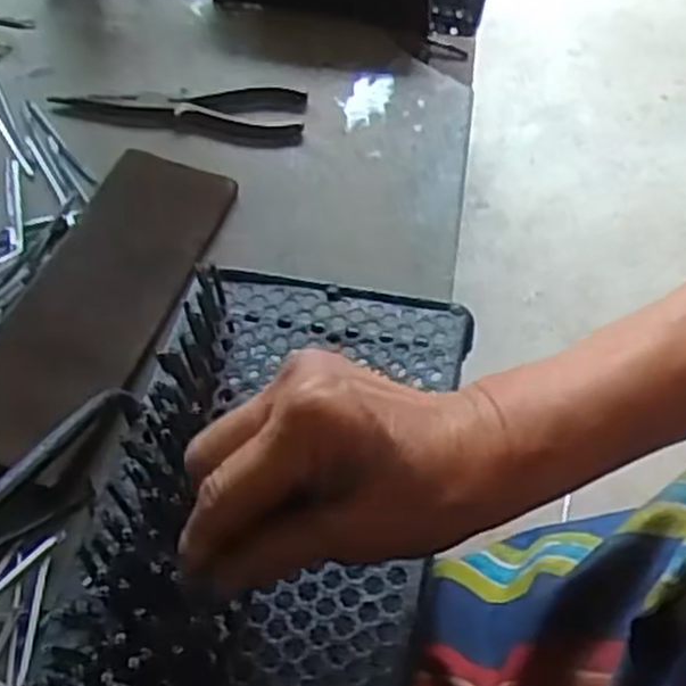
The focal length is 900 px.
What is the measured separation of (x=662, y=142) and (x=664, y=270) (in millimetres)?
299

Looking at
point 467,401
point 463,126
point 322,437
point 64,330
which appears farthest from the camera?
point 463,126

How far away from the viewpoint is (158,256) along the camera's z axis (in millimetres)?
581

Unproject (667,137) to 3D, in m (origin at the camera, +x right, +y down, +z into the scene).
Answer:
(0.526, -0.334, 1.431)

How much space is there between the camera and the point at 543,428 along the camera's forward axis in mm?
317

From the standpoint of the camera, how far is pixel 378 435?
11.72 inches

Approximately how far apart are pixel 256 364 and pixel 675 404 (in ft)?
0.687

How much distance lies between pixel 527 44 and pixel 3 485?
146.8 centimetres

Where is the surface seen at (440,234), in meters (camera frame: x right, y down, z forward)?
(0.066, -0.073, 0.605)

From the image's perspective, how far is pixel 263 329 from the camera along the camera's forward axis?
1.519ft

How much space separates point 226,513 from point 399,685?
102mm

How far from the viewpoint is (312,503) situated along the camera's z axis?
308 millimetres

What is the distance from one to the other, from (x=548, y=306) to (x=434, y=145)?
24.33 inches

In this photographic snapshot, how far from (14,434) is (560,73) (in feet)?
4.231

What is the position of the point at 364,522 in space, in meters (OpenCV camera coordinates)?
(0.007, 0.061, 0.308)

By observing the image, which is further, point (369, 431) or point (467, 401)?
point (467, 401)

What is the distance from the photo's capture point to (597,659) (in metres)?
0.422

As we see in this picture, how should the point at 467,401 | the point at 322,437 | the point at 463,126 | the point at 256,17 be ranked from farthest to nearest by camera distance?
the point at 256,17
the point at 463,126
the point at 467,401
the point at 322,437

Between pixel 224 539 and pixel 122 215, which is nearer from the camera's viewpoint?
pixel 224 539

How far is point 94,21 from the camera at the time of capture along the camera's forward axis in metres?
0.749

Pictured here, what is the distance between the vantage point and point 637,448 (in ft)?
1.076

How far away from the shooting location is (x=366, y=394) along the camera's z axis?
1.014ft

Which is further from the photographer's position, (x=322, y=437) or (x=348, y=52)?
(x=348, y=52)
